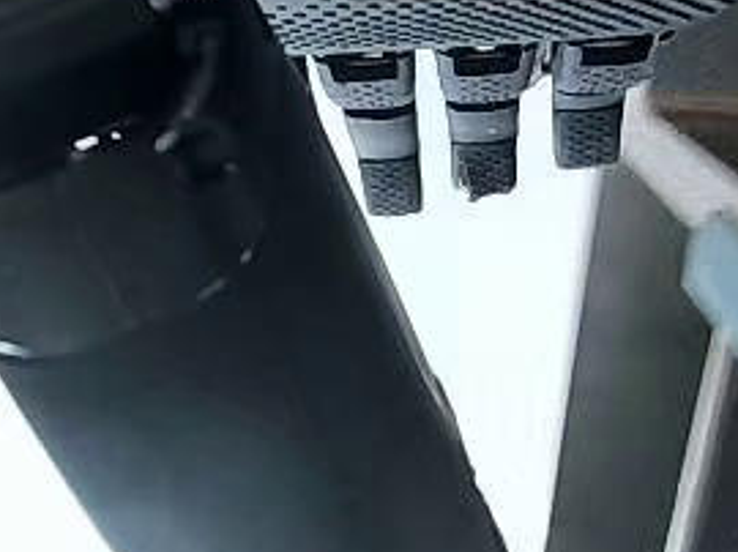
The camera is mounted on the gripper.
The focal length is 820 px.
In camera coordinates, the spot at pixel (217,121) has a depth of 6.1 cm.
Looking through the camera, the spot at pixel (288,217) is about 6.7 cm away.
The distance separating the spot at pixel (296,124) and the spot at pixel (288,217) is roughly 0.8 cm.
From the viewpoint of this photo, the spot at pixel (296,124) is 6.6 cm away.
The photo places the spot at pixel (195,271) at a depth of 6.5 cm.
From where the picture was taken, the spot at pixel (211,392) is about 7.0 cm away.
